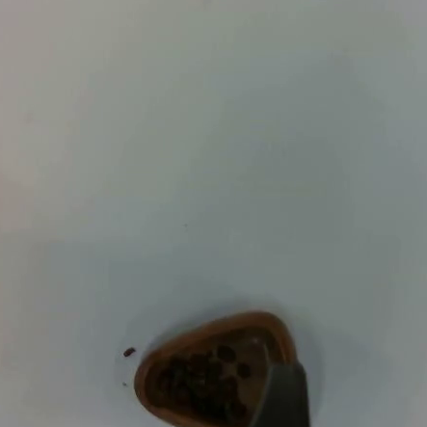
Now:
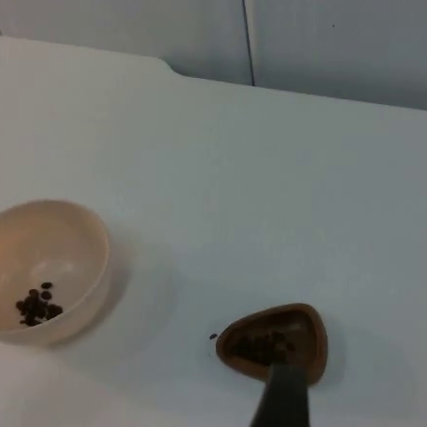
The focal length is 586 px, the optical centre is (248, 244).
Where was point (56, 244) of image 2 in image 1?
out of view
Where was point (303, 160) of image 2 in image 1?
[257, 47]
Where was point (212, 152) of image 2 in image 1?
[115, 25]
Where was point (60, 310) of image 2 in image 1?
out of view
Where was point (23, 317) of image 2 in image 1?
out of view
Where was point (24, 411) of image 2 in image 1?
out of view
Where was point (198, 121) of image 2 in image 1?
out of view
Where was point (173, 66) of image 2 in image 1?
out of view
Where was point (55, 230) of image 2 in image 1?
out of view
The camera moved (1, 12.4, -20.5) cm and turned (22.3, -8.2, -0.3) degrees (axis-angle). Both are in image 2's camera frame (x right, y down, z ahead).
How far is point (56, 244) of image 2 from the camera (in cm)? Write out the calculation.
In image 1: out of view, so can't triangulate
Estimated depth: about 58.0 cm
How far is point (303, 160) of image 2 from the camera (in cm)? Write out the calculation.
In image 1: (257, 47)
Lens distortion: small
Without the rotation = (257, 47) rotated by (-22.3, 8.2, 0.3) degrees = (341, 282)
Disparity in y = 282 - 160 = 122 px
Pixels from centre = 282 - 244 = 38 px
Depth = (focal length * move down - pixels from centre * move ahead) / disparity = (586 * 12.4 - 38 * (-20.5)) / 122 = (7266.4 - (-779)) / 122 = 8045.4 / 122 = 65.9 cm
